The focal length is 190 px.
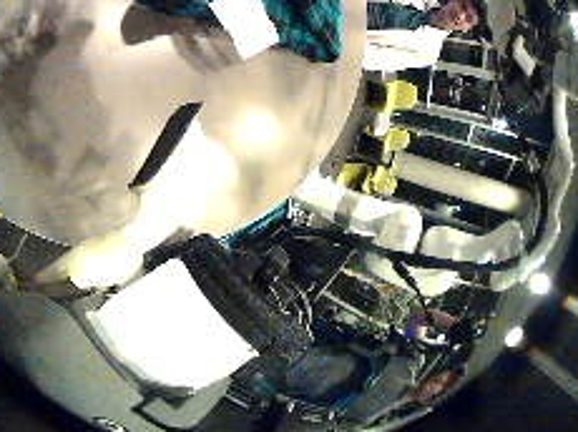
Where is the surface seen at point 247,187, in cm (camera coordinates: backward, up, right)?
(-27.9, 4.0, -6.0)

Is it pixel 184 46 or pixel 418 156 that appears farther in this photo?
pixel 418 156

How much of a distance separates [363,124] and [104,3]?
345.5cm

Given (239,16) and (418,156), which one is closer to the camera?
(239,16)

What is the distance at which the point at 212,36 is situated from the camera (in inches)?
4.41

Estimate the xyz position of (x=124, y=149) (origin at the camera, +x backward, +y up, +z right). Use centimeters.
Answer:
(-12.1, 4.2, -14.1)

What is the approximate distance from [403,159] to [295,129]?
4.089 metres

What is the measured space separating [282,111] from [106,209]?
0.257 m

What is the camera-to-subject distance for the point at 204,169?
7.97 inches

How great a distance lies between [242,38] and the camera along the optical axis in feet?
0.312

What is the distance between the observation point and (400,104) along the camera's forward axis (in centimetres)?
256.8

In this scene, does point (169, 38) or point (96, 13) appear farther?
point (169, 38)

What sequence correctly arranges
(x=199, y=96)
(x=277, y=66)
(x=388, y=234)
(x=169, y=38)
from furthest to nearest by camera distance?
(x=388, y=234) → (x=277, y=66) → (x=199, y=96) → (x=169, y=38)

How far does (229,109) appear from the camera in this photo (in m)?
0.180

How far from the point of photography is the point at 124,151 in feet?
0.402

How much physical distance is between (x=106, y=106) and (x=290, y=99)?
0.244 meters

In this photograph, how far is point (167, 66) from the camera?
10.3 cm

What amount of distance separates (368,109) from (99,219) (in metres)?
3.603

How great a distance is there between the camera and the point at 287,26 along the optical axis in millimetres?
138

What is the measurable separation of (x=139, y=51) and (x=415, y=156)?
4.503m

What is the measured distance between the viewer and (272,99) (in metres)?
0.223

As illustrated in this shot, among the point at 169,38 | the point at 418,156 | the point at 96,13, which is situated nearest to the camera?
the point at 96,13

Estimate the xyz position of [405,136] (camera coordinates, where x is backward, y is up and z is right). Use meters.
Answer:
(-2.961, 1.130, 2.104)
